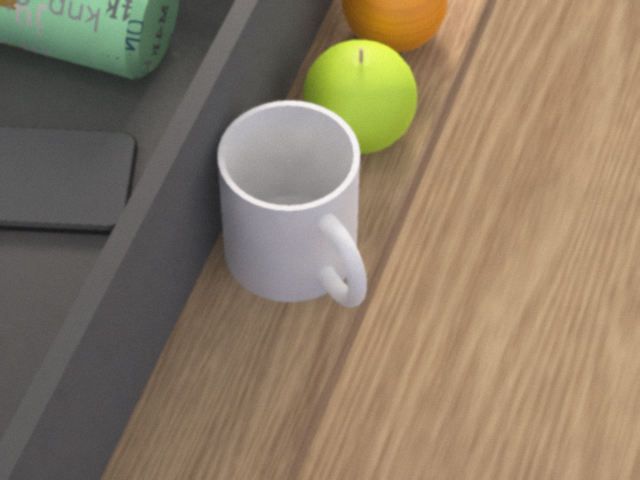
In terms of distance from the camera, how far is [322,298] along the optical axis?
963mm

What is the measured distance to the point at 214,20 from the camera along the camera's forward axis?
1.084 meters

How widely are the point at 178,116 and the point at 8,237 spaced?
0.513 ft

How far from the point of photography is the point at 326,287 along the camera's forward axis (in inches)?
37.08

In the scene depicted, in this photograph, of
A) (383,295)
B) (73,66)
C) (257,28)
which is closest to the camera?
(257,28)

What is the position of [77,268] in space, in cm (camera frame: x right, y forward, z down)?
(-13.4, 97.1, 1.6)

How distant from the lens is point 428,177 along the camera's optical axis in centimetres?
209.6

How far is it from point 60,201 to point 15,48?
0.430 feet

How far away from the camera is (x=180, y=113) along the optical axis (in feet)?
2.902

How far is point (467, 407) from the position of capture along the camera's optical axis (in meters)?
1.905

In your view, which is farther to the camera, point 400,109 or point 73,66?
point 73,66

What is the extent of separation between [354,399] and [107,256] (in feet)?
3.611

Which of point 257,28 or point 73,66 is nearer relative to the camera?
point 257,28

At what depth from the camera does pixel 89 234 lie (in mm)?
983

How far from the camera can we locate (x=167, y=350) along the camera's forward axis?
94.2 cm

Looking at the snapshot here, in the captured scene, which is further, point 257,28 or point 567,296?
point 567,296

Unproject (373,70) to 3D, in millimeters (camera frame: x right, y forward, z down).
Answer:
(30, 984, -95)

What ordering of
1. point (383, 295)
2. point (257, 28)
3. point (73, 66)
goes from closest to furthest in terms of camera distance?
point (257, 28) → point (73, 66) → point (383, 295)

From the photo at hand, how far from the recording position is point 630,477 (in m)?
1.854

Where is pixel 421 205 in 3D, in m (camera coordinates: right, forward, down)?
(0.120, 2.071, -0.041)

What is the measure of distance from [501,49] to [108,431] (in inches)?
55.83

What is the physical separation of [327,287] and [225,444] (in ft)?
0.334

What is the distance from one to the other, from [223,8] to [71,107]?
0.120 m
